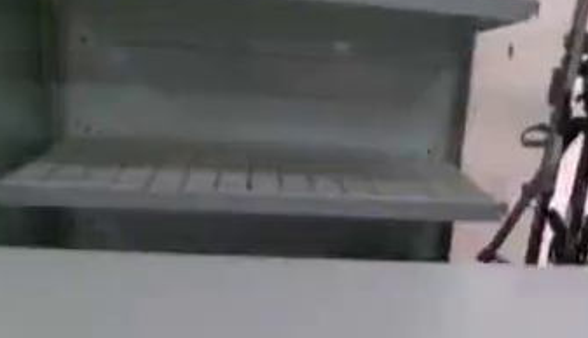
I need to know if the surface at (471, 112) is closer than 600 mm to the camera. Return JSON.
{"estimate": false}
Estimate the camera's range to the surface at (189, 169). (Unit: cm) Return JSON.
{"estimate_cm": 114.1}
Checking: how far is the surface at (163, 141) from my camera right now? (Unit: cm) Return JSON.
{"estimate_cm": 132.5}
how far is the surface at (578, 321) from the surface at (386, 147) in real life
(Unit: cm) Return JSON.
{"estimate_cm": 93.1}
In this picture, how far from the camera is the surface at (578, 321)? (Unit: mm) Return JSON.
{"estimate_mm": 482}
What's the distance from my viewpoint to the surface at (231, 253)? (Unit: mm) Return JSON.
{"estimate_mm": 1379}
